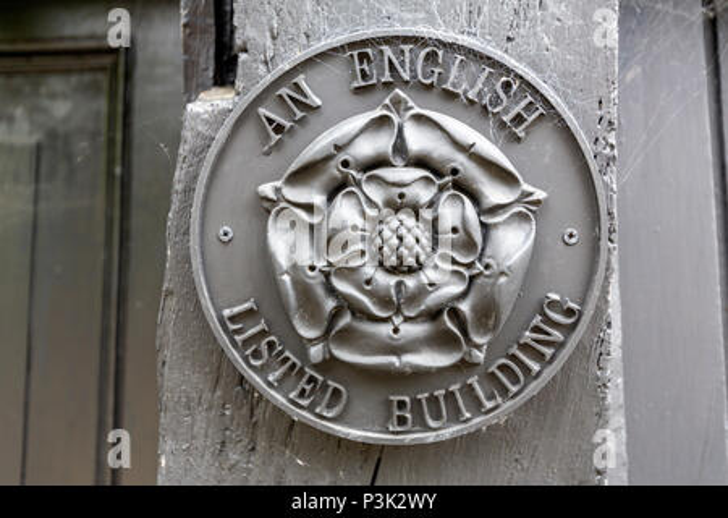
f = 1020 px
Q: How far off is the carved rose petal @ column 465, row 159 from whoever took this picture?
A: ~44.3cm
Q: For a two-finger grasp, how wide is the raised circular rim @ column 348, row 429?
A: ~18.1cm
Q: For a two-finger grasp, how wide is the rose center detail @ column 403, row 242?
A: ~2.6cm
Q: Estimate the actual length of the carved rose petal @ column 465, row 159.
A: ~6.7cm
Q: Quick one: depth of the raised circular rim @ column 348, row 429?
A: ~44.3cm
